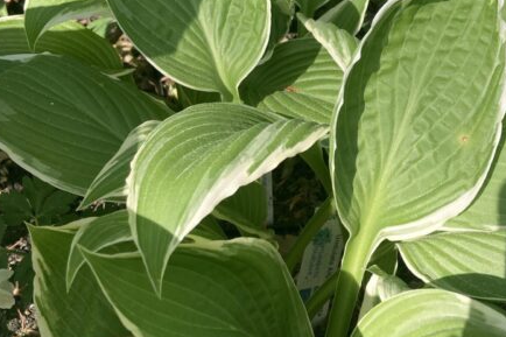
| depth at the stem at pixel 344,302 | 705 millimetres |
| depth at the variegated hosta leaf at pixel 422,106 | 679 millimetres |
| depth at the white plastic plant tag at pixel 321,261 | 836 millimetres |
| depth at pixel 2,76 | 778 millimetres |
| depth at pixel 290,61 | 829 millimetres |
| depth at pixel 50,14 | 829 millimetres |
